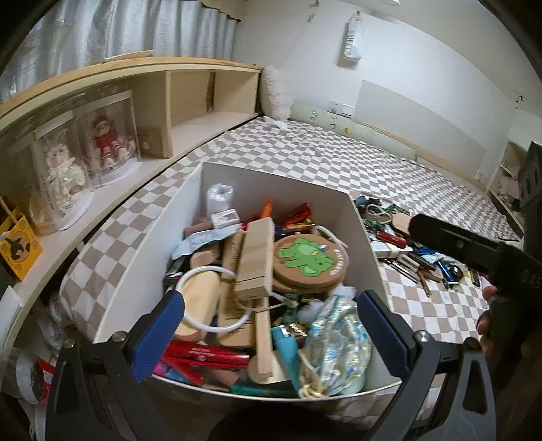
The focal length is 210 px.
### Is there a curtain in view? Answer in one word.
Yes

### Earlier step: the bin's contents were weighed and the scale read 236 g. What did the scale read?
236 g

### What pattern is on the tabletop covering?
It has a grey and white checkered pattern.

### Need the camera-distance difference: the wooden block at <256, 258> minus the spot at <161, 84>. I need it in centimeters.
-12.4 cm

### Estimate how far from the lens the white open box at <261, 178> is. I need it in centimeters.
33.5 cm

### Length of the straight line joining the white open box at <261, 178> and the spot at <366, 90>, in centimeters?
121.5 cm

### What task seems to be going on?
Assorted items seem to be getting sorted into or out of a large open bin.

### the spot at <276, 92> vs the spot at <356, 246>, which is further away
The spot at <276, 92>

